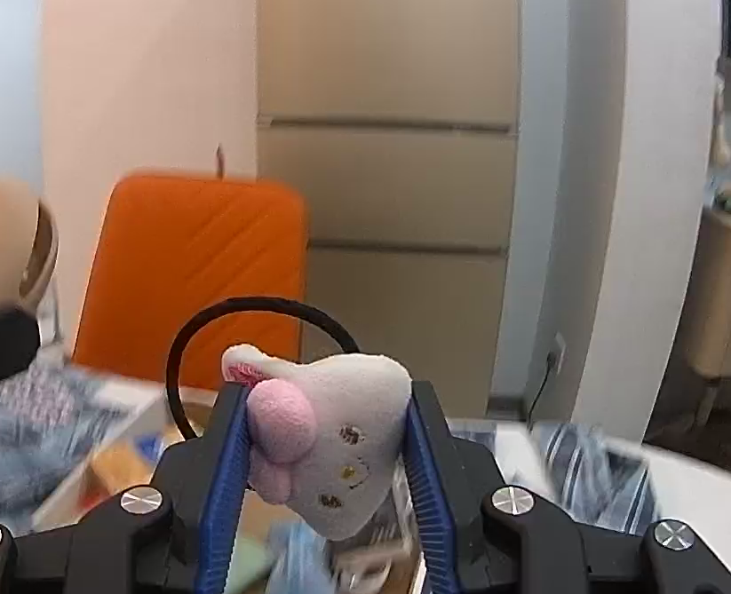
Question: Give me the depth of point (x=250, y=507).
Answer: around 37.8 centimeters

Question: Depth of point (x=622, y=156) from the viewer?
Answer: around 105.9 centimeters

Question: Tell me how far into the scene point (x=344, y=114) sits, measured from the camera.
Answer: around 100.5 centimeters

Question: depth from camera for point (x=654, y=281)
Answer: around 115.0 centimeters

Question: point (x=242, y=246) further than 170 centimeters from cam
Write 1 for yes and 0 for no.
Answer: 0

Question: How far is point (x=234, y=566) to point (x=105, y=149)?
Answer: around 160.5 centimeters

